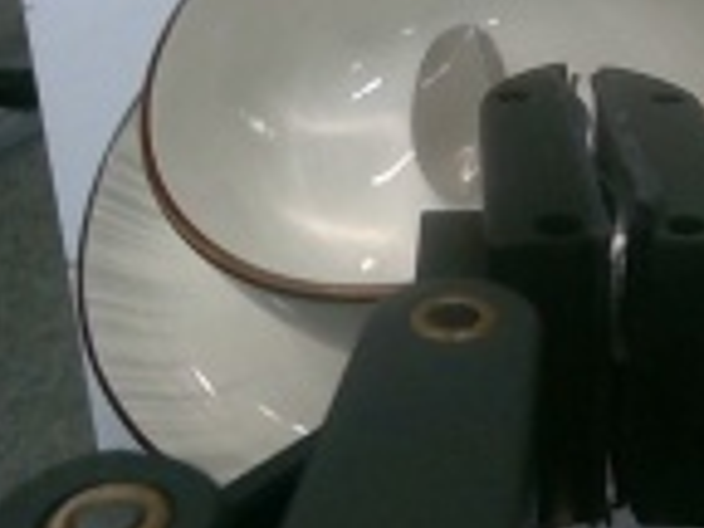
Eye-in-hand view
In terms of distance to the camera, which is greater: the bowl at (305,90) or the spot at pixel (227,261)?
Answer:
the bowl at (305,90)
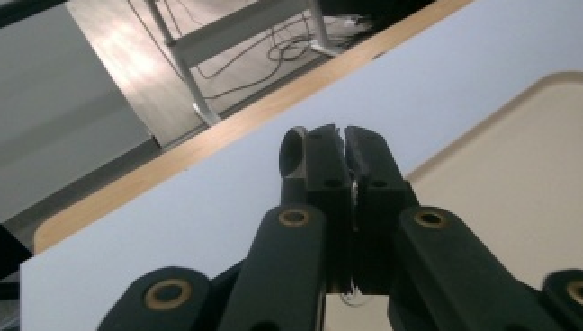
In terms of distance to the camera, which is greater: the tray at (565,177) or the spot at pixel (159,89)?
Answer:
the spot at pixel (159,89)
